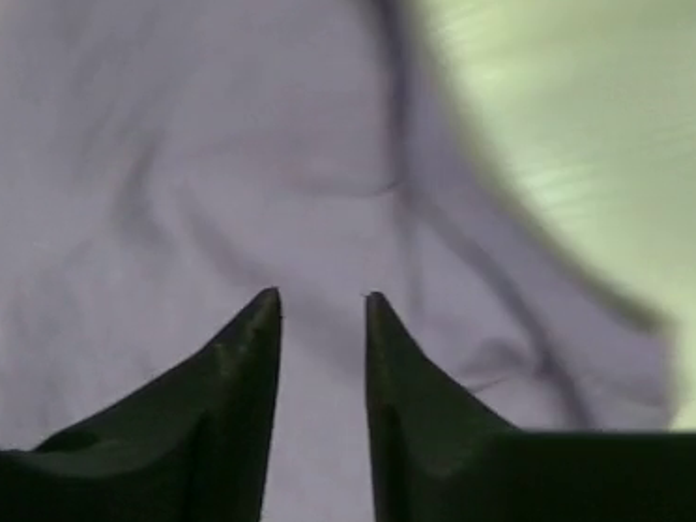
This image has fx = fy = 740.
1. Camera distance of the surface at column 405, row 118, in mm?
192 mm or so.
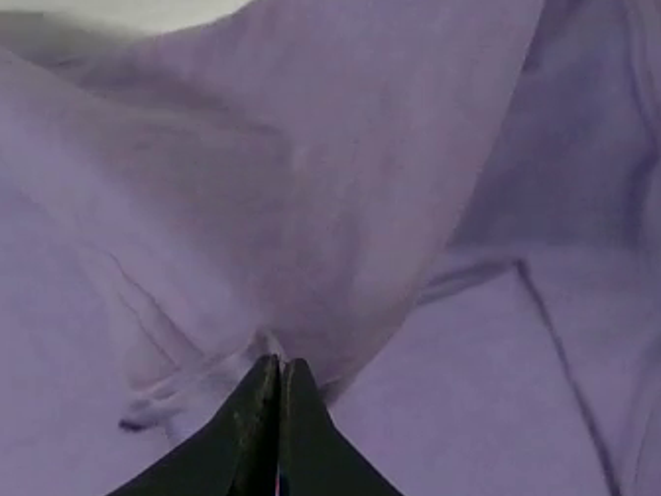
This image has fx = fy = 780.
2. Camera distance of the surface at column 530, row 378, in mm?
265 mm or so.
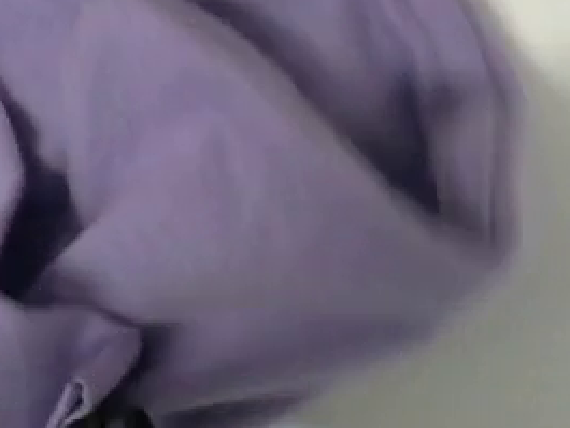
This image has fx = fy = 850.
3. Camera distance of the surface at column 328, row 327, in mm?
143 mm or so.
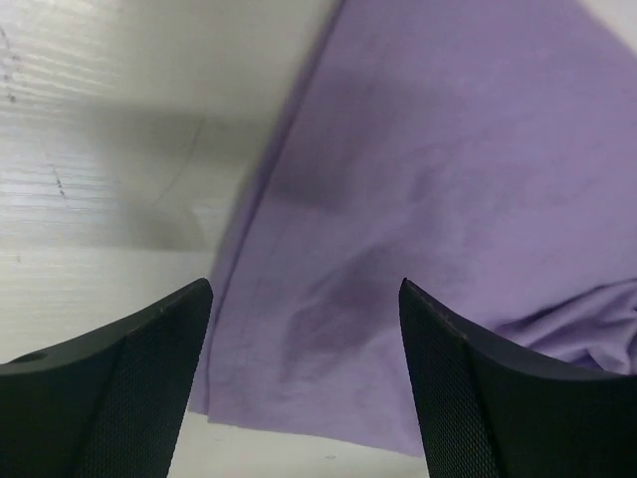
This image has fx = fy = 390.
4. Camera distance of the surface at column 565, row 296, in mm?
272 mm or so.
